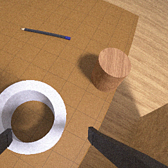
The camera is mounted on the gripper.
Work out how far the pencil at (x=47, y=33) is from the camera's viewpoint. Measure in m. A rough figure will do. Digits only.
0.31
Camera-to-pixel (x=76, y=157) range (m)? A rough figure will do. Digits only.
0.22
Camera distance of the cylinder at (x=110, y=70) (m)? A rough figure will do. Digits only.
0.23
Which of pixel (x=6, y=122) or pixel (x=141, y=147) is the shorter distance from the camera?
pixel (x=6, y=122)
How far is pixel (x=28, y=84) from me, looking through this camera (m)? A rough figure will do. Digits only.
0.21
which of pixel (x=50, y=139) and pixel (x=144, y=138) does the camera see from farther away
pixel (x=144, y=138)
